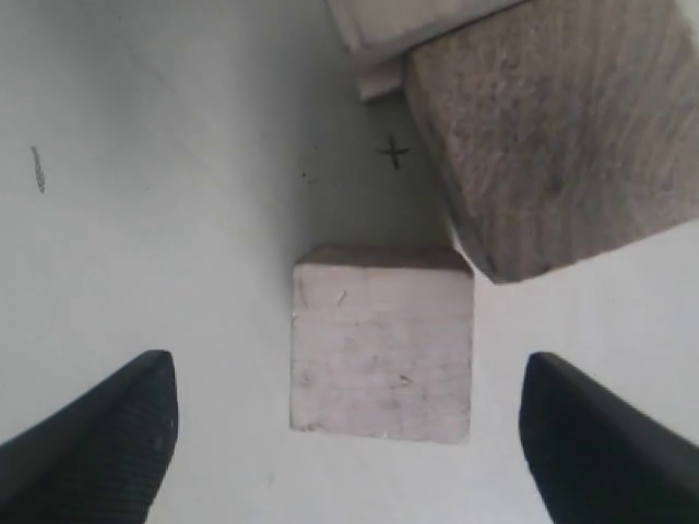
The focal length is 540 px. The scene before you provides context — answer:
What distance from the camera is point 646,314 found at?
0.497 ft

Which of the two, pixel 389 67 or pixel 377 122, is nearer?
pixel 389 67

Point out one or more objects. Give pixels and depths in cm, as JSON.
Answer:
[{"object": "smallest cube", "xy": [382, 343], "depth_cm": 11.9}, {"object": "small pen cross", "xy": [392, 150], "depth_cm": 15.4}]

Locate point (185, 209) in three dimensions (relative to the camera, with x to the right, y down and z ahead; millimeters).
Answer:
(-49, -10, 161)

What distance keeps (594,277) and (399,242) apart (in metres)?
0.06

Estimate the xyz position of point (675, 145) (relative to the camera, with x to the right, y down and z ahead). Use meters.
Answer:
(0.060, -0.017, 0.099)

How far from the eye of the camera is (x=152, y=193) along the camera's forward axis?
0.16 meters

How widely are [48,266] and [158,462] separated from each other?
8.7cm

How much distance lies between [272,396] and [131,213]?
0.07 metres

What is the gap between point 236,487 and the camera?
169 millimetres

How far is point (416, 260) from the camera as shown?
0.13 meters

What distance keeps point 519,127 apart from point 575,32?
0.02 m

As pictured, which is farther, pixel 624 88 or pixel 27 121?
pixel 27 121

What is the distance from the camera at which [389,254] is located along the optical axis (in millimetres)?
139

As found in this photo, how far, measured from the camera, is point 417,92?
0.358 ft

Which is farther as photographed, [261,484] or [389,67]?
[261,484]

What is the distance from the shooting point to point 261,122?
6.17 inches

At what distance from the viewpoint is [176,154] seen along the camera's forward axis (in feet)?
0.53
